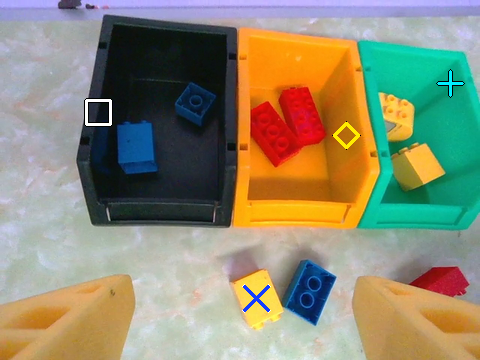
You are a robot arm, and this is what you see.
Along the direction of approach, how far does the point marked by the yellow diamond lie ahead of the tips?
About 20.5 centimetres
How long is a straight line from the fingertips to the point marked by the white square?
About 19.7 centimetres
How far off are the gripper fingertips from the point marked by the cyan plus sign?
About 34.0 centimetres
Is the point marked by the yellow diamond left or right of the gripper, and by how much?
Right: 9.9 centimetres
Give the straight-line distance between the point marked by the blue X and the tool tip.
About 16.9 centimetres
